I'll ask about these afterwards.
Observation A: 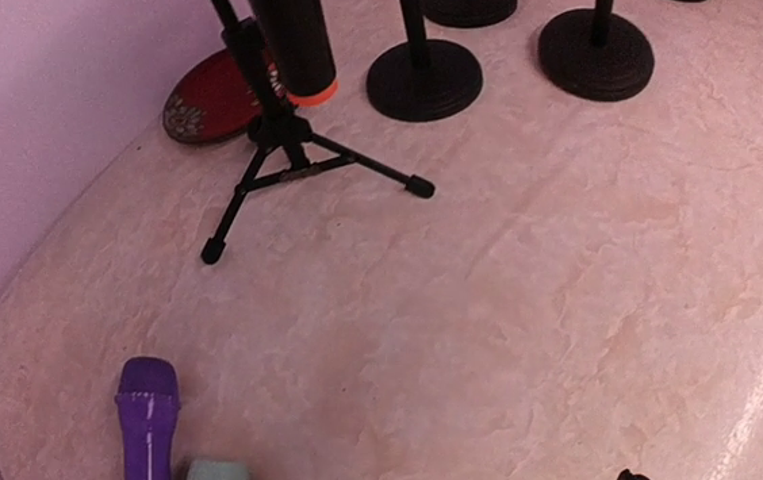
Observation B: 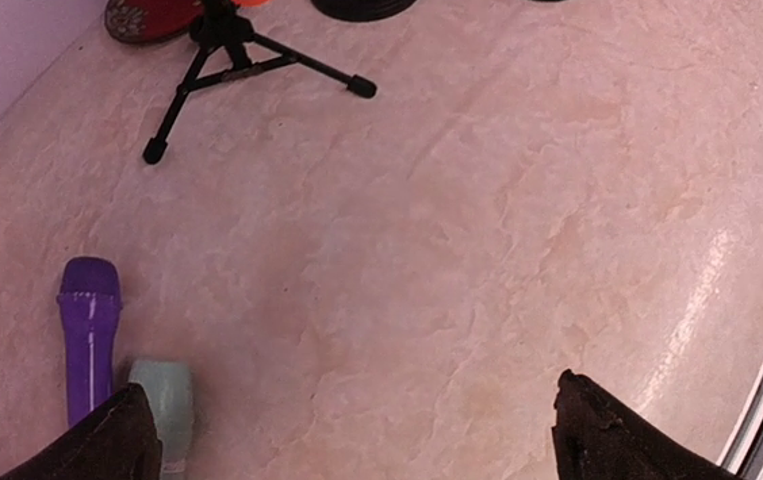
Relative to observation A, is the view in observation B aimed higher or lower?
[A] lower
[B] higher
A
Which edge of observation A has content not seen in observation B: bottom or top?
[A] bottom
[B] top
B
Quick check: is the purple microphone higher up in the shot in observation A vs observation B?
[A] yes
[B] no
B
